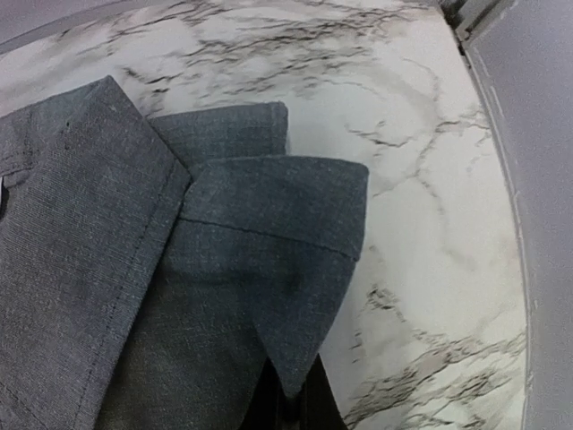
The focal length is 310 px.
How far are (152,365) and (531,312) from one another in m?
0.204

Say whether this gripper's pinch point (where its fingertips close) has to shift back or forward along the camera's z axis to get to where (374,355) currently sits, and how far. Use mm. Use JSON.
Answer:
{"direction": "forward", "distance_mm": 23}

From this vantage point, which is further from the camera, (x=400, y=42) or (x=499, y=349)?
(x=400, y=42)

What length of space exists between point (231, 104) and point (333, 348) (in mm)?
112

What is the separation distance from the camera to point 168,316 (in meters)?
0.098

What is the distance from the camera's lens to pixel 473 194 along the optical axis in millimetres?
135

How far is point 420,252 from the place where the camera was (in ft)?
0.415

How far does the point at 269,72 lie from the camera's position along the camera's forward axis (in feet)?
0.439

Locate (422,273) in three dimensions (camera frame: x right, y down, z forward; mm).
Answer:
(63, 27, 125)

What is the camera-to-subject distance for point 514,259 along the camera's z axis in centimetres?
13.2

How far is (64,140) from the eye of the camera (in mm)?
86

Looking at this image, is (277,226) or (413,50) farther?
(413,50)

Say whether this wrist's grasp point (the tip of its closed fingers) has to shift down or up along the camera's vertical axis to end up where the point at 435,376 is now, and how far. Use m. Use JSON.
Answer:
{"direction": "down", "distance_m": 0.025}

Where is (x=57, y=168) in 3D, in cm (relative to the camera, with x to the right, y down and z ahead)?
(-7.4, -1.5, 8.5)

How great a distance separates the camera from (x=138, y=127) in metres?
0.098

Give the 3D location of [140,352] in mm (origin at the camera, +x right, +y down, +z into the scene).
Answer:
(-49, 49, 94)

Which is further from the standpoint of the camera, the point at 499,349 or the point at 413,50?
the point at 413,50

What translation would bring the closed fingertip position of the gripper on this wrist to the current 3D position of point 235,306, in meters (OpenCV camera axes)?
(-0.016, -0.020, 0.006)

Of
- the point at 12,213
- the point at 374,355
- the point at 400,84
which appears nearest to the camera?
the point at 12,213

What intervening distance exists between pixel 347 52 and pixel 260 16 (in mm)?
49

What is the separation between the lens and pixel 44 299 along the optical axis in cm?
8.0

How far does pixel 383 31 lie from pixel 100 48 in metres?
0.155

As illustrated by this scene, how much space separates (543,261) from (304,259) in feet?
0.606

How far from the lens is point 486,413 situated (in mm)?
116

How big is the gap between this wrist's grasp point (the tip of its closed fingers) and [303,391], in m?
0.021

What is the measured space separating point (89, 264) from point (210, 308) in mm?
44

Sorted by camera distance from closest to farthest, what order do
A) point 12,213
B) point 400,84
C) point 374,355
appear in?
1. point 12,213
2. point 374,355
3. point 400,84
